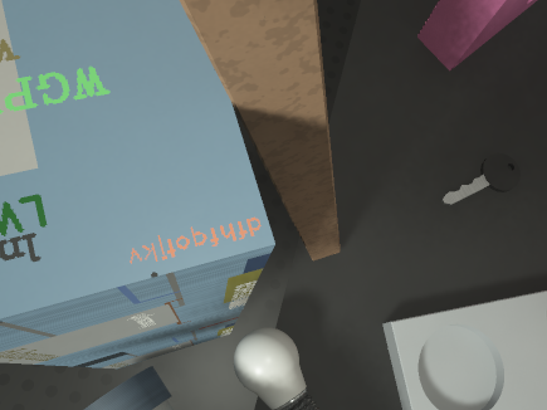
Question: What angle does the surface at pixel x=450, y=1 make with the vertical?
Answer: 0°

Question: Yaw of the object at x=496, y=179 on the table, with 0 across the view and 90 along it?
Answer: 36°

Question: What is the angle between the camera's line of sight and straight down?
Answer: 19°

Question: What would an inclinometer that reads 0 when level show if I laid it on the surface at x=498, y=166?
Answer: 0°

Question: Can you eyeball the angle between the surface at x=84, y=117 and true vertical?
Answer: 90°

